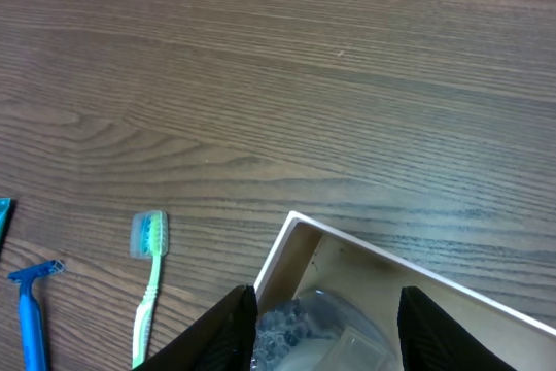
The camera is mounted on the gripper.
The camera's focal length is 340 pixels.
the blue razor located at [23, 277] sideways distance from gripper: 9.6 inches left.
lens-to-blue razor located at [23, 277] distance: 10.6 inches.
